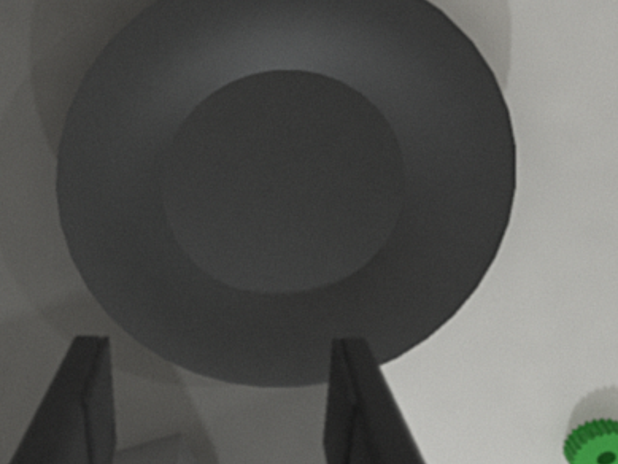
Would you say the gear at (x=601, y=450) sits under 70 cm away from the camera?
yes
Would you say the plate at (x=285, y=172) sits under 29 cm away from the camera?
yes
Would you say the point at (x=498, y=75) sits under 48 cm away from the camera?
yes
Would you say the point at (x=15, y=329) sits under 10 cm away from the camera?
no
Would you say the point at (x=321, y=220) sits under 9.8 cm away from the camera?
no
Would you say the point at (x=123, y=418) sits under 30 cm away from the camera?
yes
